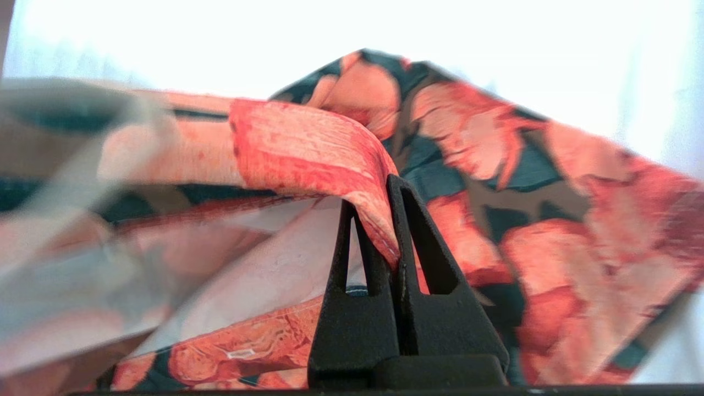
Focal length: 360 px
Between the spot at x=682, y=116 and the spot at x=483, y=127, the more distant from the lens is the spot at x=483, y=127.
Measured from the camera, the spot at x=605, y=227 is 16.9 cm away.
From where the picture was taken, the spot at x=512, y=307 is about 17.6 cm away.
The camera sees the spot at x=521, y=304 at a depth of 17.6 cm.
